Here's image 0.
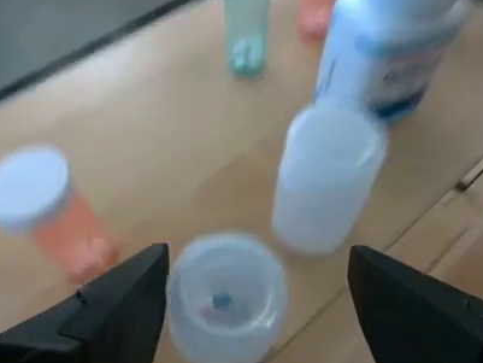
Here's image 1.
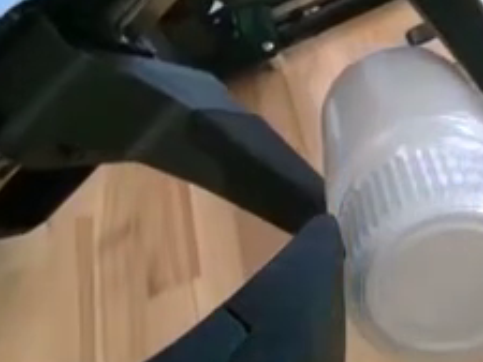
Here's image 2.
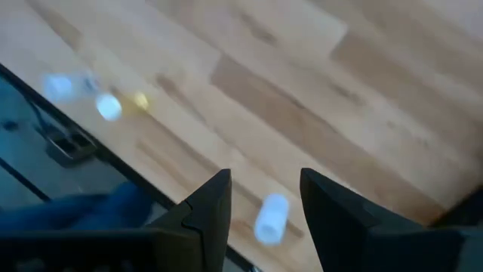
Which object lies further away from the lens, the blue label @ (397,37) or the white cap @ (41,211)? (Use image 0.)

blue label

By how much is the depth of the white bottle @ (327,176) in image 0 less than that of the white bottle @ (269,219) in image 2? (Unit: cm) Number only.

14.1

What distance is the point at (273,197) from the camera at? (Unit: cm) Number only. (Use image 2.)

31.5

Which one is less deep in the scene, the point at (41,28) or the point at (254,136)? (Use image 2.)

point at (254,136)

